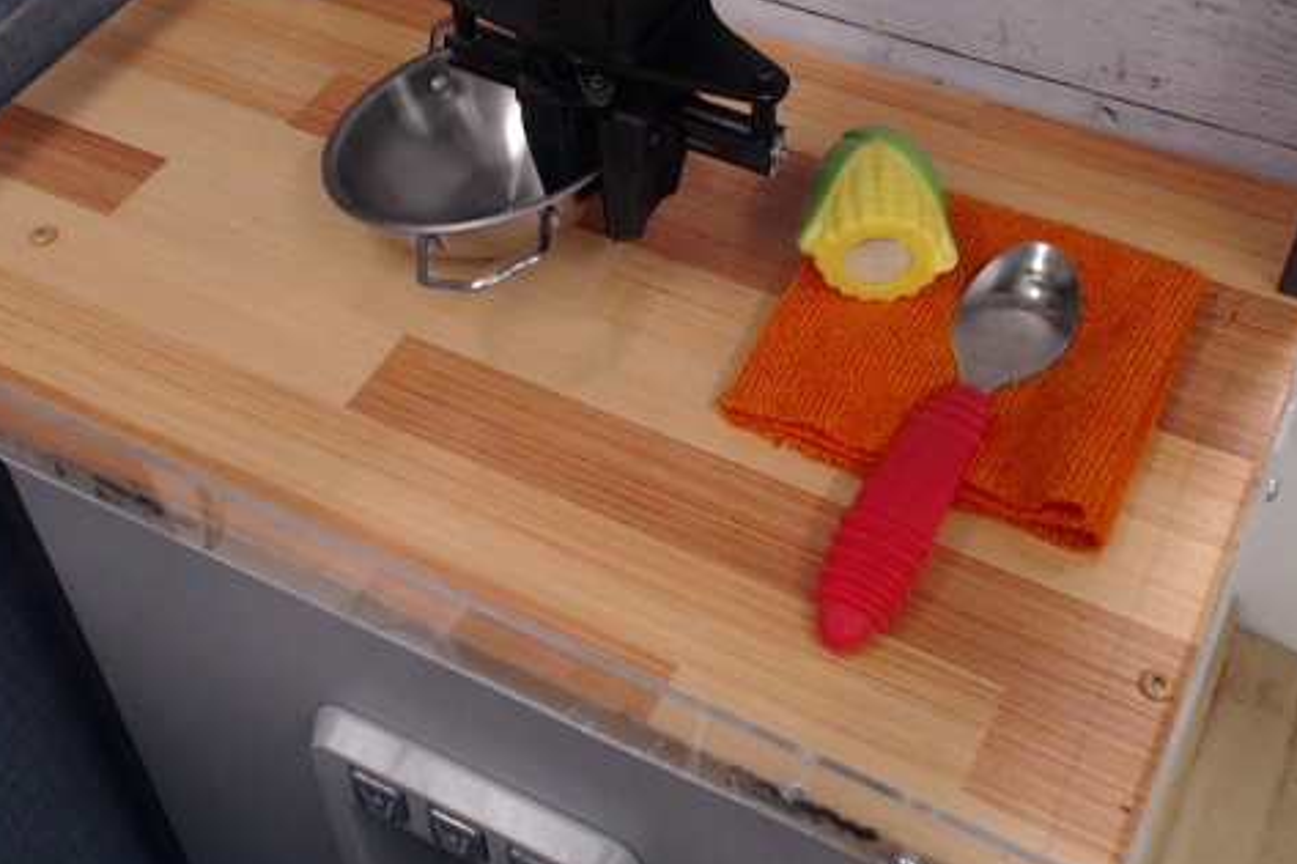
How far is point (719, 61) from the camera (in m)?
0.423
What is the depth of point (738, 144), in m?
0.432
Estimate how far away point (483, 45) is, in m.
0.462
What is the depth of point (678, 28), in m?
0.433
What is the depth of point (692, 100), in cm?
44.1
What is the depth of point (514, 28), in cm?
43.9
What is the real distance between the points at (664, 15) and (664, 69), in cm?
1.8
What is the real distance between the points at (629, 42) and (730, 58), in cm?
2.6
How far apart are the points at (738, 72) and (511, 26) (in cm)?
6.3
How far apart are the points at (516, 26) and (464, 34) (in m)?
0.029
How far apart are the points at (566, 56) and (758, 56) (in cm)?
4.9
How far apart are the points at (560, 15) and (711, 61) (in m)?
0.040
